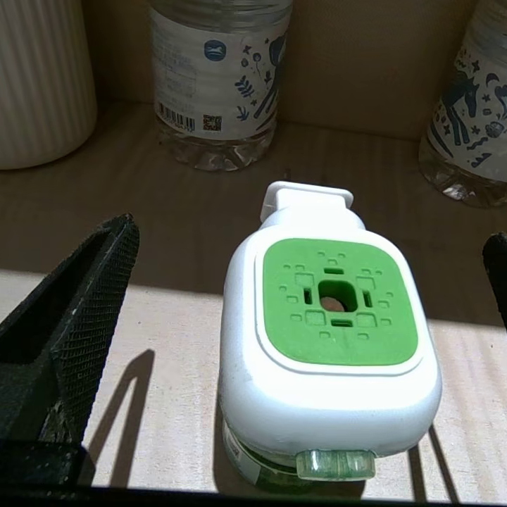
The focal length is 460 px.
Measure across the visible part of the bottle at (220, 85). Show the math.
True size ≈ 6.6 cm
Endpoints: (154, 85), (279, 85)
Size in pixels = 279 - 154 = 125 px
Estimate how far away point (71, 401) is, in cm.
8.0
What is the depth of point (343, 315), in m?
0.104
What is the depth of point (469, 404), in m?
0.185
